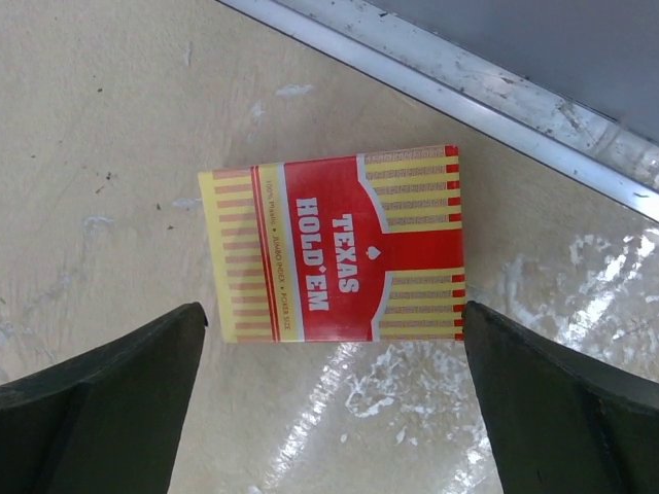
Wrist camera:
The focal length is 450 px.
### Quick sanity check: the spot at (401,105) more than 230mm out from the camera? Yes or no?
No

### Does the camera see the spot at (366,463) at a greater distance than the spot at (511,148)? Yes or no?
Yes

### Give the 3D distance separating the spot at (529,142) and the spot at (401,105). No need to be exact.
46mm

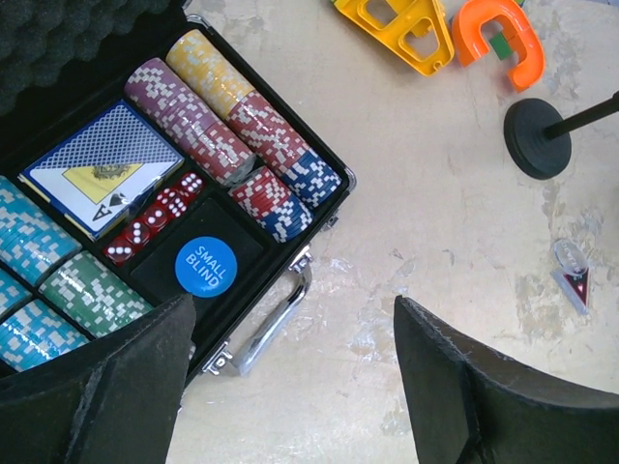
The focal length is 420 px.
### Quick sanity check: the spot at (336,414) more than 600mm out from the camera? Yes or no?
No

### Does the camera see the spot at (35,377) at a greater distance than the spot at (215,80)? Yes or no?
No

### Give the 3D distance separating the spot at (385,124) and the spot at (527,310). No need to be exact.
278mm

